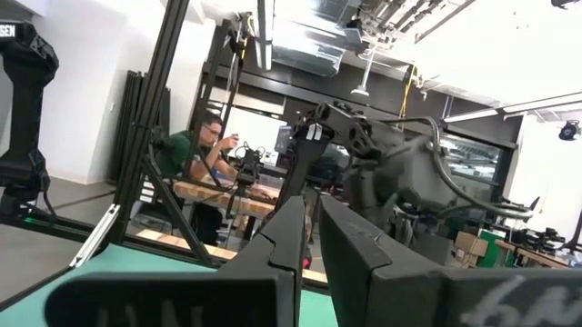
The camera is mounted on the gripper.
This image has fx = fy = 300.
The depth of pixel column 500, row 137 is 5.39 m.
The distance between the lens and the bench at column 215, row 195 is 2.50 m.
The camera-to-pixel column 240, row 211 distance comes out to 2.45 m.
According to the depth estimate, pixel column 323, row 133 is 0.64 m from the camera.
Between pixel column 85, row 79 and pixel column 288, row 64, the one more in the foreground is pixel column 85, row 79.
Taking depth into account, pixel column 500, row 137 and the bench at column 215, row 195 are 5.35 m apart.
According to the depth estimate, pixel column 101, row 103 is 4.37 m from the camera.
